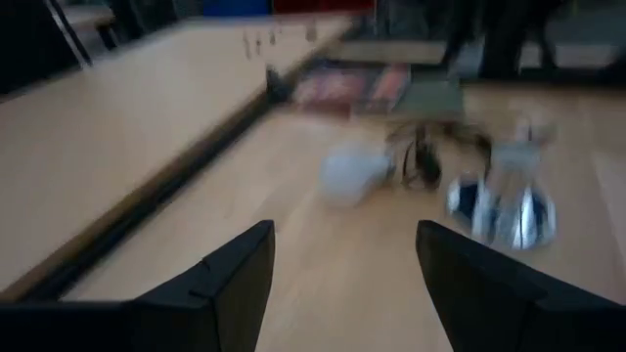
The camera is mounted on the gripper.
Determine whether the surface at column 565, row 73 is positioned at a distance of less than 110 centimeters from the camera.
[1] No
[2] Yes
2
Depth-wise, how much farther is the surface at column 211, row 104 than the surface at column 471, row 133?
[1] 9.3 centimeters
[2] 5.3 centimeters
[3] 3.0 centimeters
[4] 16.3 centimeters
4
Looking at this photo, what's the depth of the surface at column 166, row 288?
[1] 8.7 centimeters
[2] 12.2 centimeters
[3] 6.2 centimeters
3
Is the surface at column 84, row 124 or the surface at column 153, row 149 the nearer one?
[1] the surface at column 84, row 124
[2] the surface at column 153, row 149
2
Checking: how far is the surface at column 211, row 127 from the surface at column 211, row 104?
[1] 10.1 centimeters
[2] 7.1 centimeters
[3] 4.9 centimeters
1
